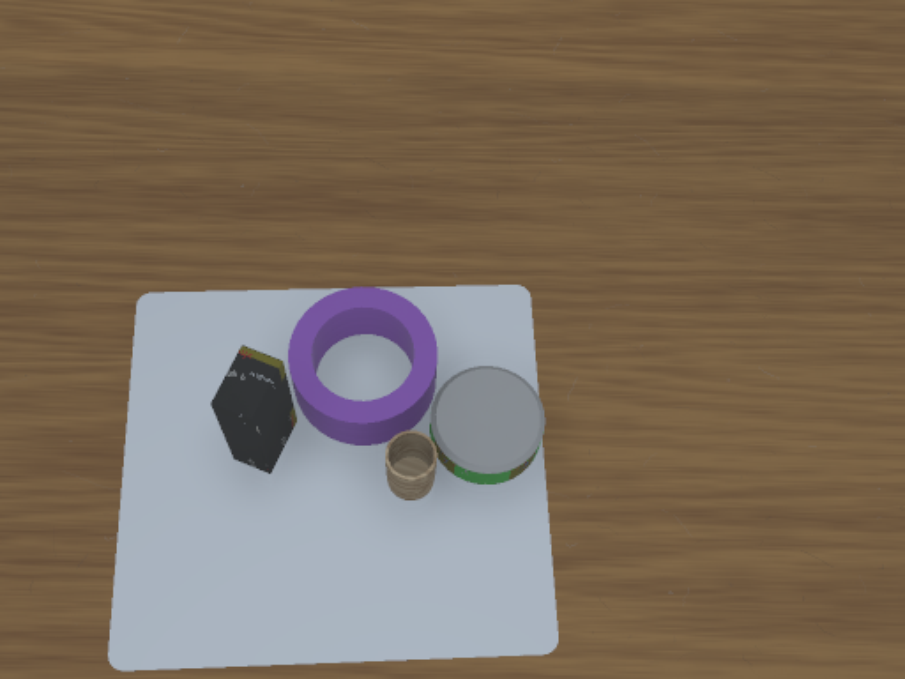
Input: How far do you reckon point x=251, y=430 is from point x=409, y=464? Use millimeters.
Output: 138
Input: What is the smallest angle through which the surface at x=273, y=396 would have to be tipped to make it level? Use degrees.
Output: 89
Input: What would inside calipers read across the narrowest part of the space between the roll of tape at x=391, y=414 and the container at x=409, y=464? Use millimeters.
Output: 15
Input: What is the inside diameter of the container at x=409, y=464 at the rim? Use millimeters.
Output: 33
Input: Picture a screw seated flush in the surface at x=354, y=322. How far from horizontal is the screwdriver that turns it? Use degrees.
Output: 0
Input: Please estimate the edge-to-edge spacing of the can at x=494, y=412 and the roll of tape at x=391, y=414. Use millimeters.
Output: 5
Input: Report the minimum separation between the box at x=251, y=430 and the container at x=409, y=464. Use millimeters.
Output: 79
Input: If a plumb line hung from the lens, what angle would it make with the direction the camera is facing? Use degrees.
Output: 25
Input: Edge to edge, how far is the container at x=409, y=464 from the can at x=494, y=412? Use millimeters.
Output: 6
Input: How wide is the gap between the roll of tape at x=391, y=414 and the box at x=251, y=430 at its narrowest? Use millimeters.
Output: 7
